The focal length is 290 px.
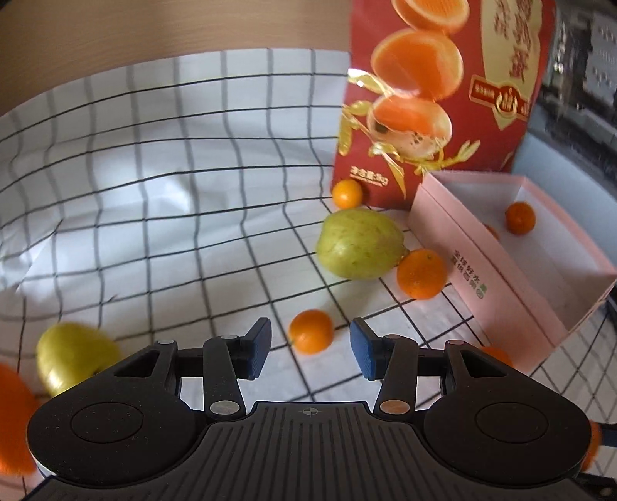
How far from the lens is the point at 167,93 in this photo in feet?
0.743

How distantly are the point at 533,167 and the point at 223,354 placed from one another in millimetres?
440

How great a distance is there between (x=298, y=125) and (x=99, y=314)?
0.278 metres

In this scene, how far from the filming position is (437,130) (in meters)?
0.245

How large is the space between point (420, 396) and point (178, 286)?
200mm

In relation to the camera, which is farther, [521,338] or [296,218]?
[296,218]

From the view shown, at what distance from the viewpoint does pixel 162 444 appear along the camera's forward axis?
4.4 cm

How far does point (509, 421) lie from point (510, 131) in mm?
333

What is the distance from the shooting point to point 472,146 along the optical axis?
0.259 m

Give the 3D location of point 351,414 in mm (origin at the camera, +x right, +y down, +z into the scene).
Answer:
(10, 36, 58)

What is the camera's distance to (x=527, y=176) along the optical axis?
0.320m

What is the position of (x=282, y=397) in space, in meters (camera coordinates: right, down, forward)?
(-0.016, 0.089, 0.164)

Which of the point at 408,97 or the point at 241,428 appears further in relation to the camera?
the point at 408,97

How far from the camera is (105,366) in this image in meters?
0.127

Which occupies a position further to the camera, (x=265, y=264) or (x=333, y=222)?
(x=265, y=264)

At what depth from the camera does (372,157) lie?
0.283 metres

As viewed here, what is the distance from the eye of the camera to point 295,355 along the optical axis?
0.611 feet
